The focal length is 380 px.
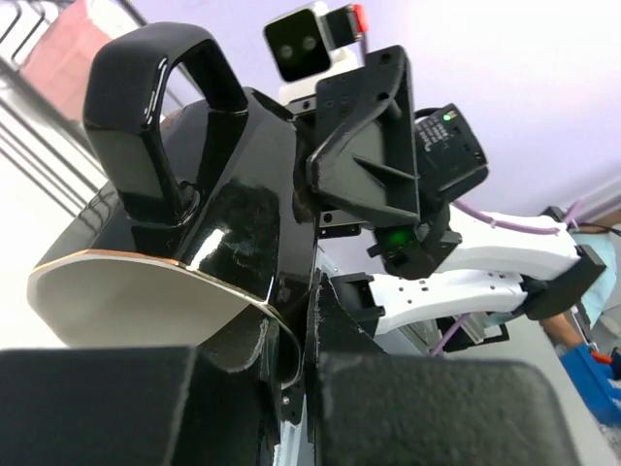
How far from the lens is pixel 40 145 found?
15.51 inches

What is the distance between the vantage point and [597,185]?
0.675 metres

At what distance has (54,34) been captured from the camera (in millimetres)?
370

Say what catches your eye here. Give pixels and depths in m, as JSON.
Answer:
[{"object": "mug", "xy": [223, 214], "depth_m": 0.116}]

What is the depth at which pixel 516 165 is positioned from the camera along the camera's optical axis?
0.664 m

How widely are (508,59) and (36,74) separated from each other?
623 mm

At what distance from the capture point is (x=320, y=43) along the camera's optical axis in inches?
9.79

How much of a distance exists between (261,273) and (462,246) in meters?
0.296

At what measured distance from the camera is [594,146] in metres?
0.637

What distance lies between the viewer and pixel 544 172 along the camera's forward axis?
668 mm

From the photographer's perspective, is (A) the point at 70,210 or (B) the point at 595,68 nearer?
(A) the point at 70,210

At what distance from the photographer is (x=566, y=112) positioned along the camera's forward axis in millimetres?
611

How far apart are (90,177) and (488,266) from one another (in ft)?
1.480

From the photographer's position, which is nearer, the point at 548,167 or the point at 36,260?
the point at 36,260

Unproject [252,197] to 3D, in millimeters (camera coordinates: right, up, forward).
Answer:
(-21, 13, 127)

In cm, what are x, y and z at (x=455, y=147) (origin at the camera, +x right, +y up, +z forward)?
(10.1, 6.5, 27.5)

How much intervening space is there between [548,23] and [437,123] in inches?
17.00

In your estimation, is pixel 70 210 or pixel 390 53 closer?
pixel 390 53
